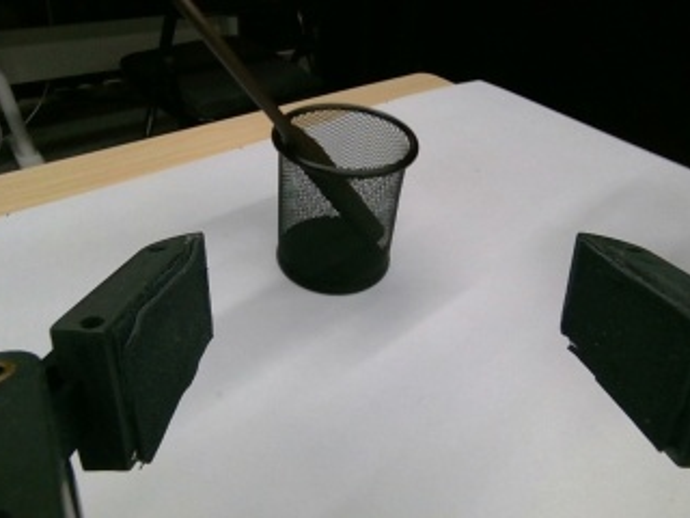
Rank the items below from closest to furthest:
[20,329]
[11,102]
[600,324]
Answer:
1. [600,324]
2. [20,329]
3. [11,102]

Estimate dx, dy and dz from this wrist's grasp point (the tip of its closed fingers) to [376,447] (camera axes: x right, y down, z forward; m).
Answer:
(0.003, 0.096, 0.130)

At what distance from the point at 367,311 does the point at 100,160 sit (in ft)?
1.048

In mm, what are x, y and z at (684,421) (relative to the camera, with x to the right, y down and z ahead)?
(55, 26, 73)

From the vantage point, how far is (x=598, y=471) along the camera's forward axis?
0.787 ft

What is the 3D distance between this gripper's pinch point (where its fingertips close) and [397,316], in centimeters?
20.5

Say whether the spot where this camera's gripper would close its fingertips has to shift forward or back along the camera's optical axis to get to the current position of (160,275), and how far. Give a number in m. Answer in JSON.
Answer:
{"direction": "back", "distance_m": 0.027}

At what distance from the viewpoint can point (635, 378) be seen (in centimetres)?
8.3

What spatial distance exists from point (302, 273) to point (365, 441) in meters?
0.119

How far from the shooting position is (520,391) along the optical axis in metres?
0.274

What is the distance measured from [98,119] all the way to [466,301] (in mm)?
1866

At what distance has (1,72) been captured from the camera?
1.329m

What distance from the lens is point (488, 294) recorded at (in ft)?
1.096

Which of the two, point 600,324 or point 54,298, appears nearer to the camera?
point 600,324

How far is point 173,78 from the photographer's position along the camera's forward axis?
1000 millimetres

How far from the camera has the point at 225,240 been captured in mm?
354

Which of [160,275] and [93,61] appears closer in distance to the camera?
[160,275]

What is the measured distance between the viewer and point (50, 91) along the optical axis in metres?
1.846

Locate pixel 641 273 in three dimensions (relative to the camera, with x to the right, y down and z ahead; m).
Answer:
(0.054, 0.003, 0.083)

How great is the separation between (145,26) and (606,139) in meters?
1.509

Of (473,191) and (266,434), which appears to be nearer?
(266,434)

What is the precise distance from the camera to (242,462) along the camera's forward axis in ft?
0.755

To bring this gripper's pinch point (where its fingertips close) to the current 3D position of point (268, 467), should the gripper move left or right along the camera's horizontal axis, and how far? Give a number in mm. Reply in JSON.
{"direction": "left", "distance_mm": 50}

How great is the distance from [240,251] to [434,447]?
19.1cm

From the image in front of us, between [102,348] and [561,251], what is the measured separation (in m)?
0.377

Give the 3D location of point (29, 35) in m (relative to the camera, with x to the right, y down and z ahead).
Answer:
(-0.921, -0.652, 1.382)

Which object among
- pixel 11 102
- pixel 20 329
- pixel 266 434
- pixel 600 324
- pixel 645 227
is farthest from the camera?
pixel 11 102
